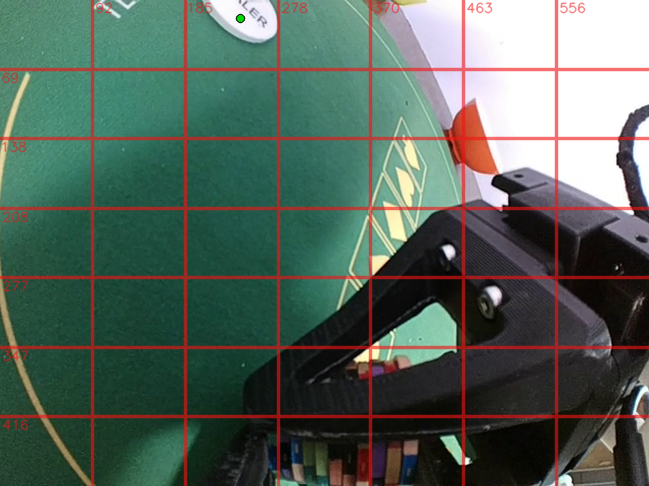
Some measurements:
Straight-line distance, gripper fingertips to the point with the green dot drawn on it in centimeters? 16.8 cm.
